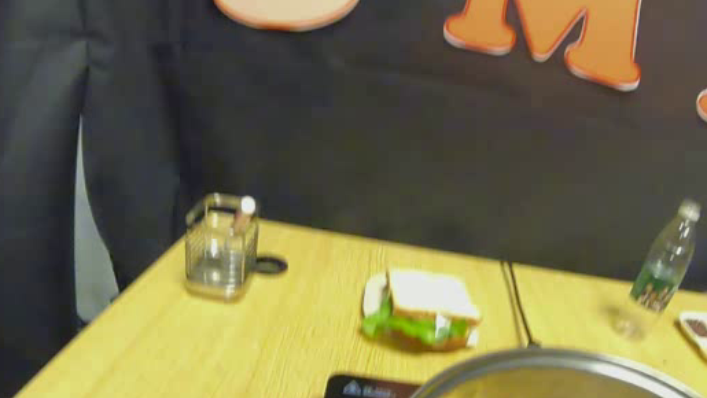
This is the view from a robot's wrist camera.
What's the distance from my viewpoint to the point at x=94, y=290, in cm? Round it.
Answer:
81 centimetres
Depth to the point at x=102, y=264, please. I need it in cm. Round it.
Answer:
83 centimetres
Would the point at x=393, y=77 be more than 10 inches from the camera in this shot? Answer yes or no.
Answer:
yes
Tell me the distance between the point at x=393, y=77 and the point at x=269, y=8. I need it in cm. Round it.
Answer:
25 centimetres
